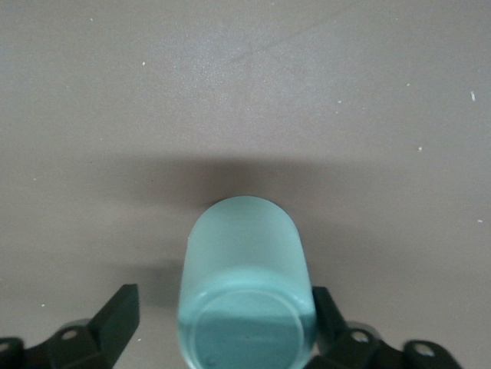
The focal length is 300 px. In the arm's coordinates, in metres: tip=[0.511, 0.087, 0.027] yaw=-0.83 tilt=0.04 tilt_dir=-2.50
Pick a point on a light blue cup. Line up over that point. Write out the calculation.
Light blue cup: pixel (246, 315)
Where the gripper would land: (227, 293)
Gap right in the image ≈ 0.011 m
Gap up in the image ≈ 0.020 m, after correcting for the viewing angle (in raw pixels, the point is below the landing spot)
Image right, in the arm's axes = (cos(yaw), sin(yaw)) = (cos(-0.83), sin(-0.83)) = (0.675, -0.738)
Image up, in the arm's axes = (-sin(yaw), cos(yaw)) = (0.738, 0.675)
Move = gap right * image right + gap up * image up = 0.011 * (0.675, -0.738) + 0.020 * (0.738, 0.675) = (0.022, 0.005) m
Target = tip + move = (0.511, 0.087) + (0.022, 0.005) = (0.533, 0.092) m
Distance to move = sqrt(0.022^2 + 0.005^2) = 0.023 m
Already lined up (within 0.02 m)? 0.023 >= 0.02, so no
